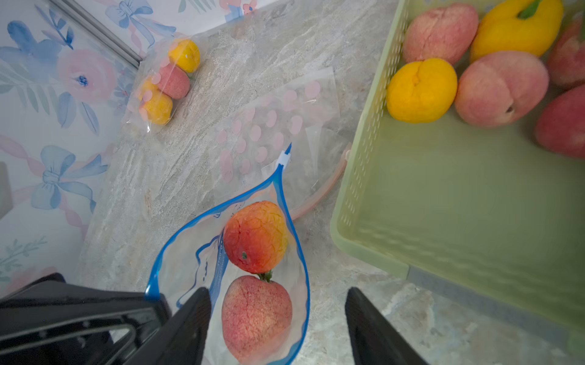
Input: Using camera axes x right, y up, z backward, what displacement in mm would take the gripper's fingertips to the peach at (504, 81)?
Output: (212, 139, -98)
